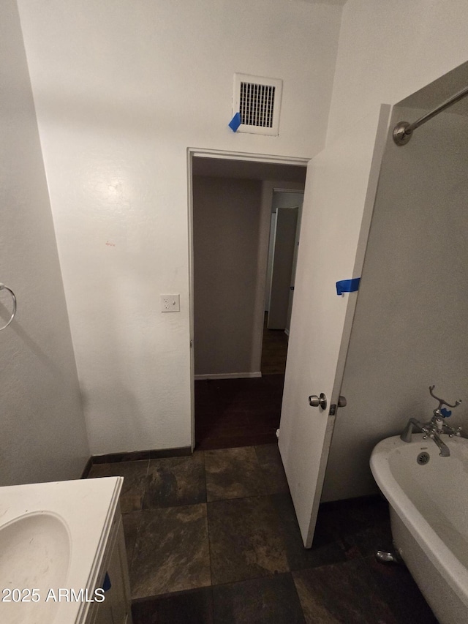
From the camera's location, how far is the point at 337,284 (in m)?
0.92

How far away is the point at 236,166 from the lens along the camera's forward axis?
1.66m

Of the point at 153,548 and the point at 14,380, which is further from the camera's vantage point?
the point at 153,548

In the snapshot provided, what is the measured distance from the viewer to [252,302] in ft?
8.36

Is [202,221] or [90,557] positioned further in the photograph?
[202,221]

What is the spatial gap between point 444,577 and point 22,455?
5.11ft

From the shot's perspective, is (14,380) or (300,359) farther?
(300,359)

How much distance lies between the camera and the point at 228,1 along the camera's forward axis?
1075 mm

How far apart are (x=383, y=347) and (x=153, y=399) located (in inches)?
55.4

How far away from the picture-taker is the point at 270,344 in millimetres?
3564

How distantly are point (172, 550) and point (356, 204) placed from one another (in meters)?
1.79

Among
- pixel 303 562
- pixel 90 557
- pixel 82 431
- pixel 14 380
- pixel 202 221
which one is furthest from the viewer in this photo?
pixel 202 221

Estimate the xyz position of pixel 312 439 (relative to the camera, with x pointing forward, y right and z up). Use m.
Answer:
(1.14, 0.38, -0.62)

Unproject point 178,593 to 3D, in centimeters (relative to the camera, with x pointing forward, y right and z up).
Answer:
(104, -25, -125)

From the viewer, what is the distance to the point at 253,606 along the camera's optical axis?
1011 mm

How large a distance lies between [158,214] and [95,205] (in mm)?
316

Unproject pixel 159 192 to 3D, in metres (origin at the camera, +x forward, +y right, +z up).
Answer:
(1.24, -0.39, 0.63)

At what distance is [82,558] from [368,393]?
124cm

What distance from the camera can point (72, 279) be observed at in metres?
1.30

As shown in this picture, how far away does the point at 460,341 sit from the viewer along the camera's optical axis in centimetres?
119

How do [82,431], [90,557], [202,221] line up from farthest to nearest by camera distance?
[202,221], [82,431], [90,557]

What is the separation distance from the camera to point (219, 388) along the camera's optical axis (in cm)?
254

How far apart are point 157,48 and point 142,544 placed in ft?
7.96
